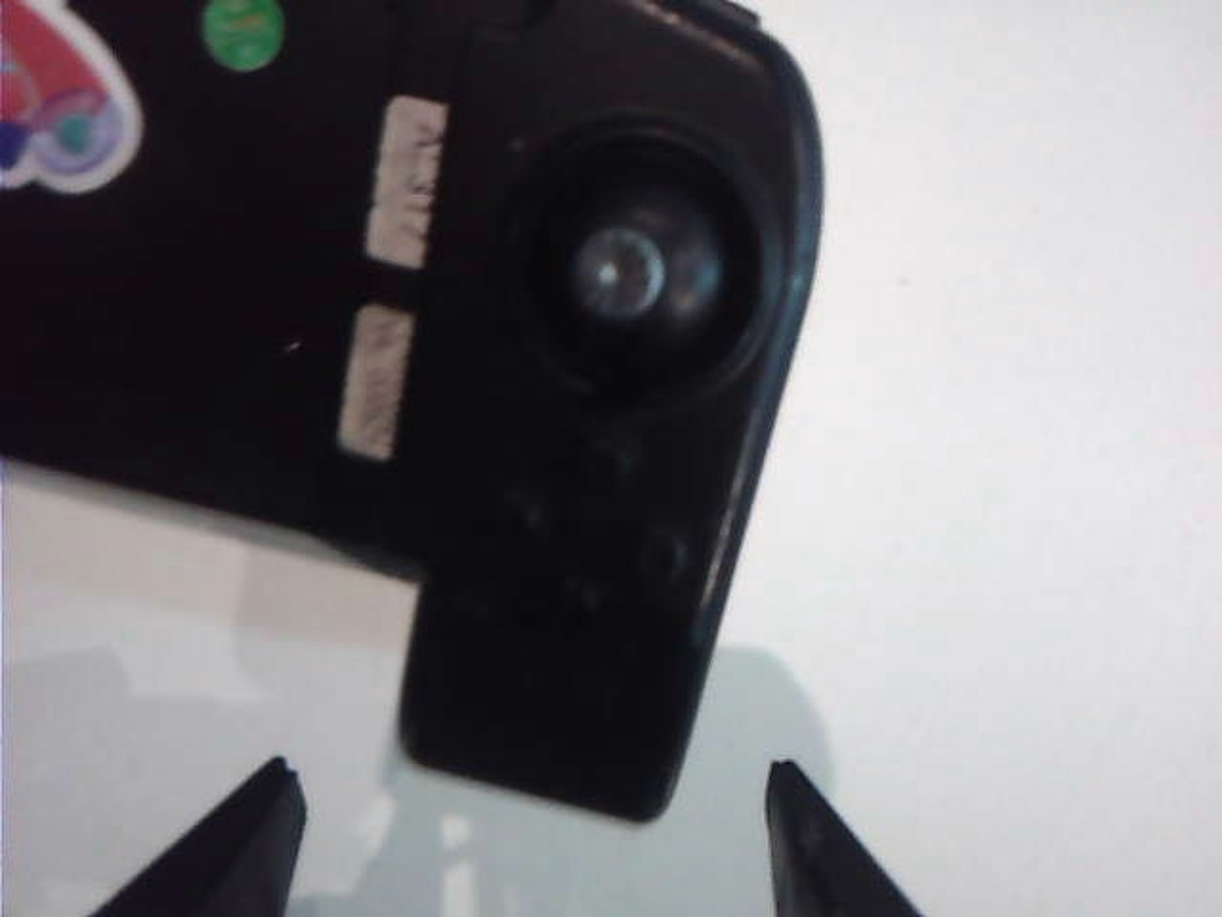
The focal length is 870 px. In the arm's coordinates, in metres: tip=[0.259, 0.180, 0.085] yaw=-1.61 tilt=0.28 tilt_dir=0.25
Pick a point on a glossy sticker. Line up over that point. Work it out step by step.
Glossy sticker: at (243, 29)
Where the gripper would land: (572, 685)
Error right in the image ≈ -0.044 m
Error up in the image ≈ 0.083 m
Image right, in the arm's axes = (cos(yaw), sin(yaw)) = (cos(-1.61), sin(-1.61)) = (-0.039, -0.999)
Image up, in the arm's axes = (-sin(yaw), cos(yaw)) = (0.999, -0.039)
Move = error right * image right + error up * image up = -0.044 * (-0.039, -0.999) + 0.083 * (0.999, -0.039) = (0.085, 0.041) m
Target = tip + move = (0.259, 0.180) + (0.085, 0.041) = (0.344, 0.221) m
Length of the move = sqrt(0.085^2 + 0.041^2) = 0.094 m
Already lined up (within 0.02 m)? 0.094 >= 0.02, so no
